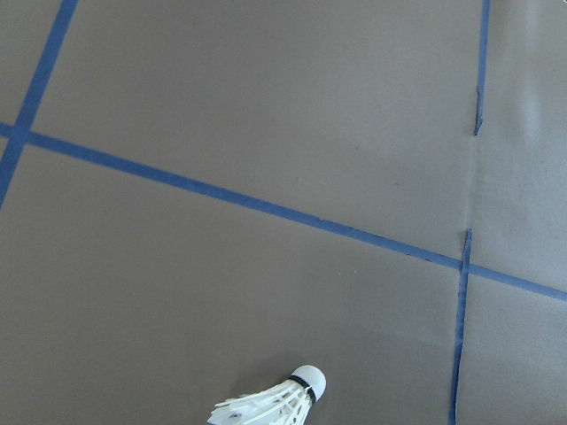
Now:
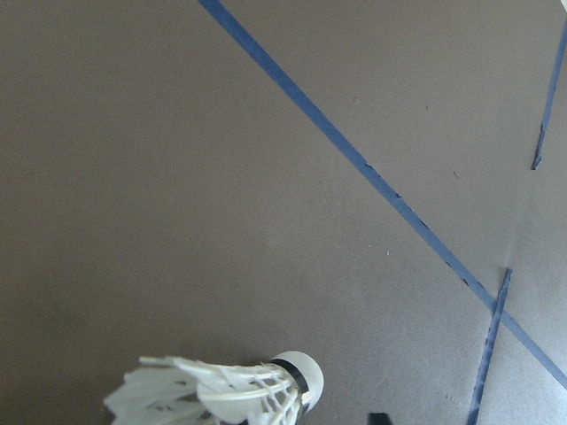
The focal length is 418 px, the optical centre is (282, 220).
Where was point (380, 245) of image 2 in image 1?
[348, 269]
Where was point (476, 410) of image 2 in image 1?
[460, 344]
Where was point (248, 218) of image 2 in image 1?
[251, 298]
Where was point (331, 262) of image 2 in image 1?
[315, 298]
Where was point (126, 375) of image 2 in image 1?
[216, 411]
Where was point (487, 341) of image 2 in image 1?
[459, 293]
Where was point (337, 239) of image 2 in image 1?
[315, 281]
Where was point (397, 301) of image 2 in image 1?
[372, 300]
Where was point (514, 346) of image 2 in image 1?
[486, 286]
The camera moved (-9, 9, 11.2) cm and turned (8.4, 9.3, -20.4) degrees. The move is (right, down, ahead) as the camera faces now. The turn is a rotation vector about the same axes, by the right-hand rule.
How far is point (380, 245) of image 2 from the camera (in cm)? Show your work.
Match in image 1: (348, 269)
Lens distortion: small
Corrected for the turn = (348, 269) rotated by (-8.4, -9.3, 20.4) degrees = (249, 339)
Parallax in x = 249 - 380 = -131 px
Pixels from centre = 249 - 282 = -33 px
Depth = (focal length × move right - pixels from centre × move ahead) / parallax = (418 × (-9) - (-33) × 11.2) / (-131) = (-3762 - (-369.6)) / (-131) = -3392.4 / (-131) = 25.9 cm
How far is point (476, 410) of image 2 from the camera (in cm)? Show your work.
Match in image 1: (460, 344)
Lens distortion: small
Corrected for the turn = (460, 344) rotated by (-8.4, -9.3, 20.4) degrees = (329, 450)
Parallax in x = 329 - 476 = -147 px
Pixels from centre = 329 - 282 = 47 px
Depth = (focal length × move right - pixels from centre × move ahead) / parallax = (418 × (-9) - 47 × 11.2) / (-147) = (-3762 - 526.4) / (-147) = -4288.4 / (-147) = 29.2 cm
